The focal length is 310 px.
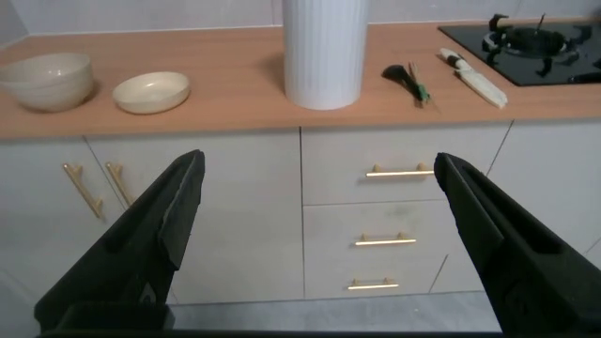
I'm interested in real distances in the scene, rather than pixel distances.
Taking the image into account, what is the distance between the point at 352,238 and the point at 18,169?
0.735m

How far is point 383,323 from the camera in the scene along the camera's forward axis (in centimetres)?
99.3

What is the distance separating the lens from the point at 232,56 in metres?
0.752

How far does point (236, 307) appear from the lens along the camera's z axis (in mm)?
1052

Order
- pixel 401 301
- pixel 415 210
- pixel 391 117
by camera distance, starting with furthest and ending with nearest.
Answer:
pixel 401 301 → pixel 415 210 → pixel 391 117

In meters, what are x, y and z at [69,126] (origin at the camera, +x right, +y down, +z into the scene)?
(-0.385, -0.068, 0.513)

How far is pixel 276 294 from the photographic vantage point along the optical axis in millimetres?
1014

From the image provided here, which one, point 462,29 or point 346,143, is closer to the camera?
point 346,143

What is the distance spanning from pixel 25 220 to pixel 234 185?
1.726 ft

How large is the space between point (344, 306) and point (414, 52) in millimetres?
811

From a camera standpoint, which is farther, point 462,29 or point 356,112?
point 462,29

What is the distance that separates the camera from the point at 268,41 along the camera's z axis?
2.768 feet

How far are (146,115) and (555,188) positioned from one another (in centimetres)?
86.5

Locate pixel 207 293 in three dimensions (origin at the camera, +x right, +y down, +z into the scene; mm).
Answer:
(-304, 414, 1009)

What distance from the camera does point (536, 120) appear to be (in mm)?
562

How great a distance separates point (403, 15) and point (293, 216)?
72.4cm

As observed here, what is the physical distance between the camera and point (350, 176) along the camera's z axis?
637 mm

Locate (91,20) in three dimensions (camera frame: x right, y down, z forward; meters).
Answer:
(-0.642, -0.453, 0.947)

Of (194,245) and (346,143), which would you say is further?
(194,245)

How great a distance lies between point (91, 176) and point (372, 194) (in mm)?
586

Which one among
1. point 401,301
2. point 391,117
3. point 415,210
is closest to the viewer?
point 391,117

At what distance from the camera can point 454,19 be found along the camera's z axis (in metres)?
0.979

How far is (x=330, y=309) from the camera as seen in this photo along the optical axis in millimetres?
1029
